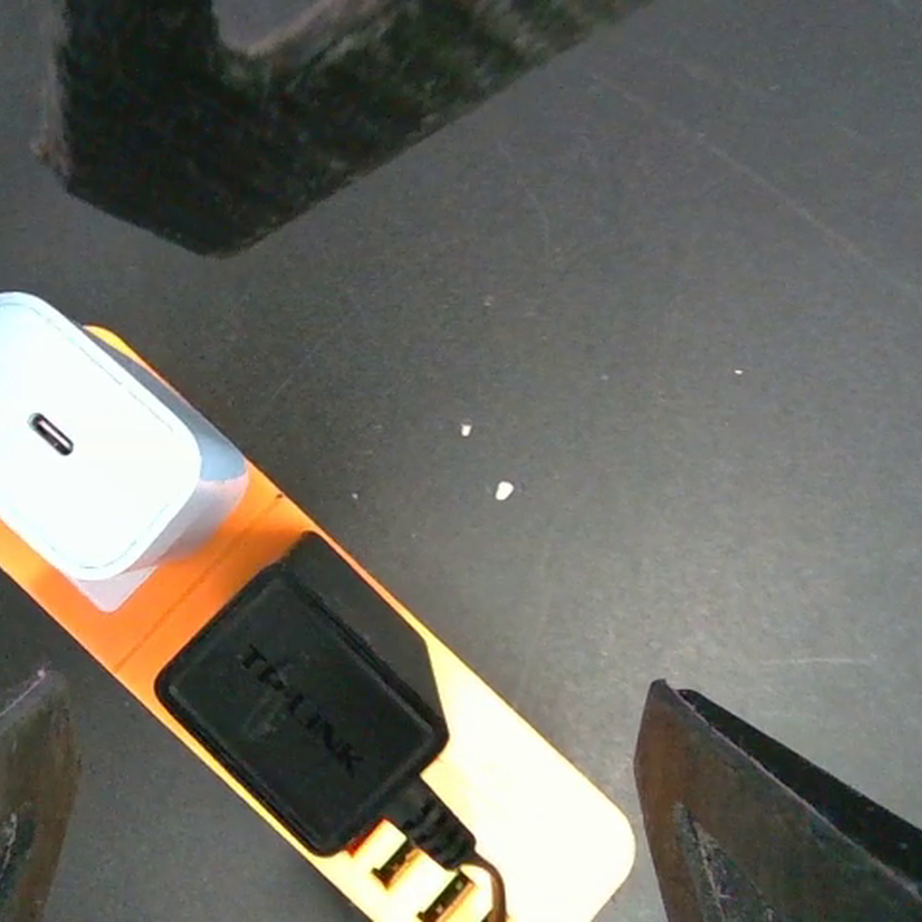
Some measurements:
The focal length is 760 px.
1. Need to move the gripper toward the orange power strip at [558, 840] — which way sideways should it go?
right
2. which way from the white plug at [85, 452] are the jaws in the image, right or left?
right
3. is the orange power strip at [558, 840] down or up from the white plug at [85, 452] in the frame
down
